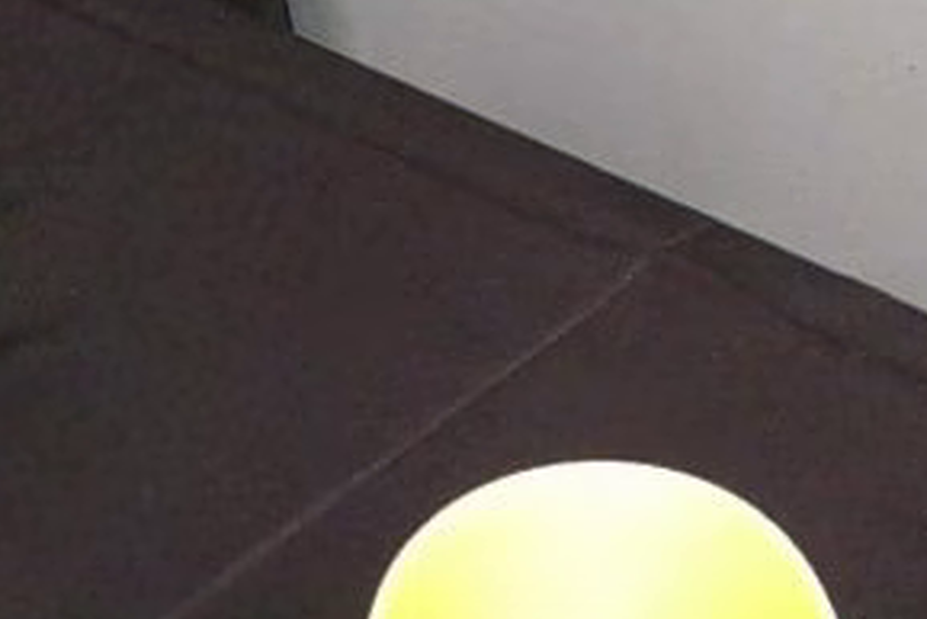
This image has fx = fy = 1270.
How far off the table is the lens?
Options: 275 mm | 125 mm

275 mm

